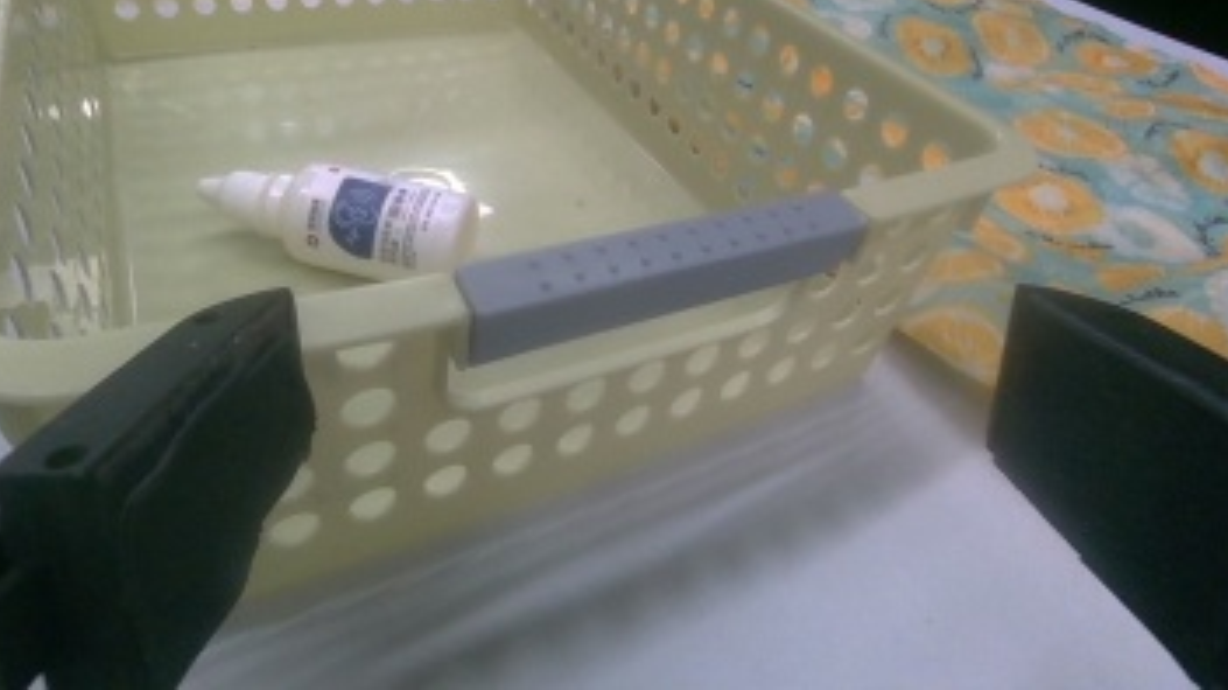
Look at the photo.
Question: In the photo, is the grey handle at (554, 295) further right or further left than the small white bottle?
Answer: right

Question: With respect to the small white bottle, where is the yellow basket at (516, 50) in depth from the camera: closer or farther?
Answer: farther

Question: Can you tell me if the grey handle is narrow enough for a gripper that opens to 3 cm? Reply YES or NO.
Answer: YES

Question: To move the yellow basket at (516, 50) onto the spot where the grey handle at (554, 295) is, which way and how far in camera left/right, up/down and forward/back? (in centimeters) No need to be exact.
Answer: 3 to the right, 11 down, 26 back

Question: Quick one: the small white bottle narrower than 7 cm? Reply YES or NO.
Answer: YES

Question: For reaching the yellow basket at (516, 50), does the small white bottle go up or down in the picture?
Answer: up

